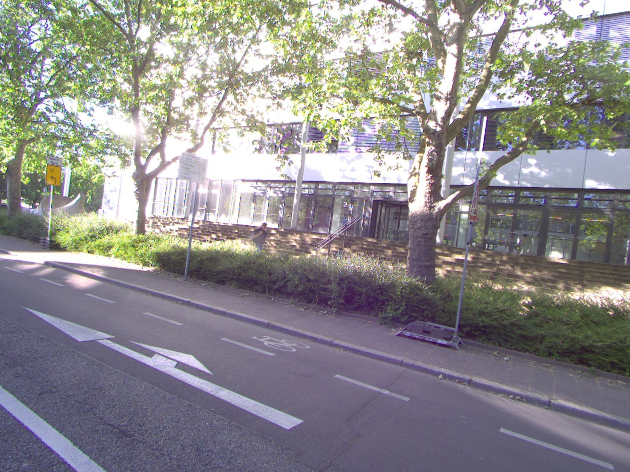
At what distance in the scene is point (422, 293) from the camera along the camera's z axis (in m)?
8.22

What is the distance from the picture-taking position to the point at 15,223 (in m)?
16.9

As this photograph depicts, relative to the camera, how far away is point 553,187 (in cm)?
1820

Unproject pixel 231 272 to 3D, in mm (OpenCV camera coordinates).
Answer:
(-2328, 973, 10699)

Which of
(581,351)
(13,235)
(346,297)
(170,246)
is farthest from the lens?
(13,235)

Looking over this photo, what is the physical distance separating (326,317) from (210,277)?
4086 millimetres

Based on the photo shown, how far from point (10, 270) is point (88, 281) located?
1.92m

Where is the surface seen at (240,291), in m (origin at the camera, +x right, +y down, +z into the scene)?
(-2.00, 1.43, 10.29)

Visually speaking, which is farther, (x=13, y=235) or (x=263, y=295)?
(x=13, y=235)

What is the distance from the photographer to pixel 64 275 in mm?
10215

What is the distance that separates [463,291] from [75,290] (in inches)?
336

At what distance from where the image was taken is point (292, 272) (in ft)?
32.3

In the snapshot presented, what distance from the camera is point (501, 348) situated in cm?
720

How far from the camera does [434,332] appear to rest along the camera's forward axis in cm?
723

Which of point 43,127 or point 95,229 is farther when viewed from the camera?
point 43,127

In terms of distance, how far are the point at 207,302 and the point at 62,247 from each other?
9.41m

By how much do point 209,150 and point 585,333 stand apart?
2713cm

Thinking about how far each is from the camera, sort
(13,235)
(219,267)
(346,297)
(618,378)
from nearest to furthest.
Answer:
1. (618,378)
2. (346,297)
3. (219,267)
4. (13,235)

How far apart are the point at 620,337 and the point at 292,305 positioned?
631cm

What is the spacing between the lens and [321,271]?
9613 millimetres

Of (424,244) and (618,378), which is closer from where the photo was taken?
(618,378)

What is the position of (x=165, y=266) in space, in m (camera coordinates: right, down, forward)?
(-4.77, 0.93, 12.22)

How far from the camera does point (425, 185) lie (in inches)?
346
